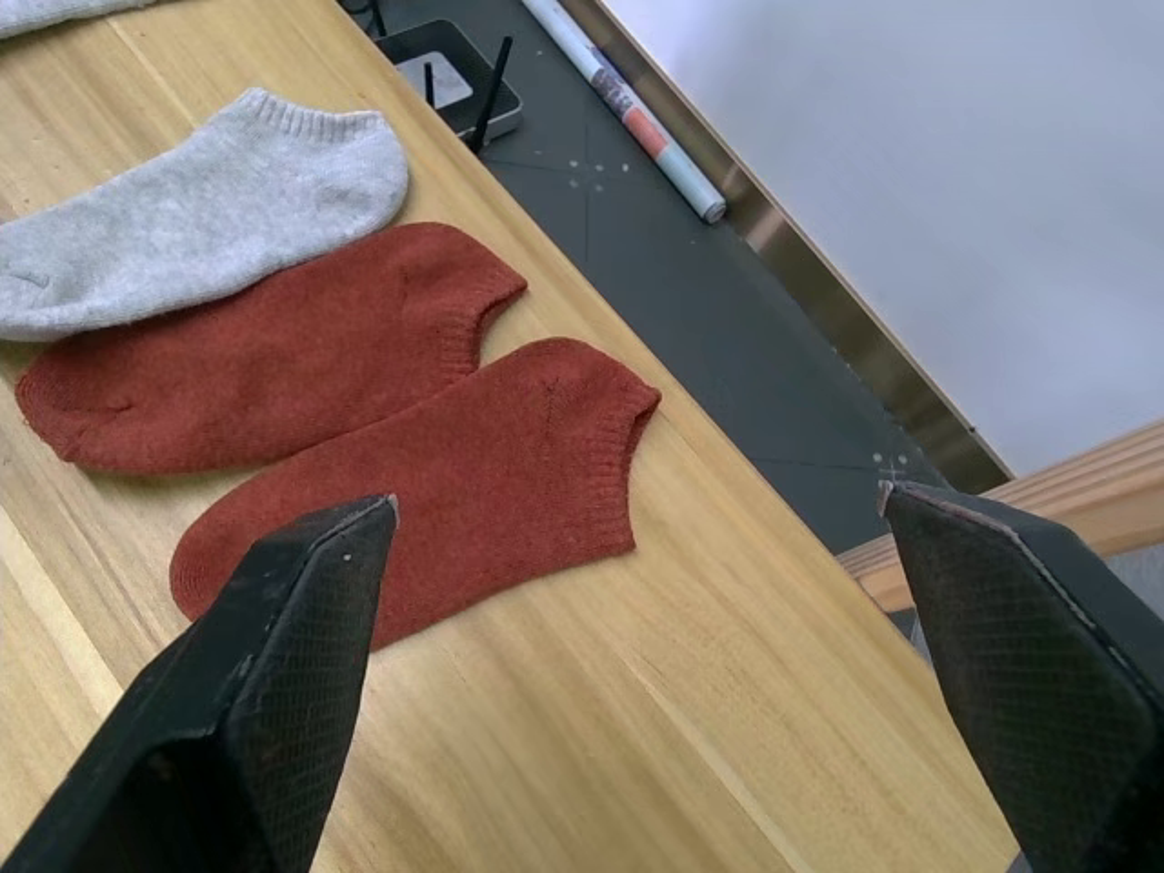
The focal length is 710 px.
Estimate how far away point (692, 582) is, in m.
0.276
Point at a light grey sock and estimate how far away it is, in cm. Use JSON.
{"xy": [277, 182], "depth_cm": 30.5}
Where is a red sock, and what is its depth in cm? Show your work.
Position in the image: (506, 468)
Endpoints: (387, 421), (460, 609)
Apparent size = sqrt((460 - 387)^2 + (609 - 421)^2) = 202 px
Real size: about 7.6 cm
Distance = focal length * real size / apparent size = 710 * 7.6 / 202 = 26.7 cm
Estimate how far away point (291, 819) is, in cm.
6.7
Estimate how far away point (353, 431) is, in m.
0.266
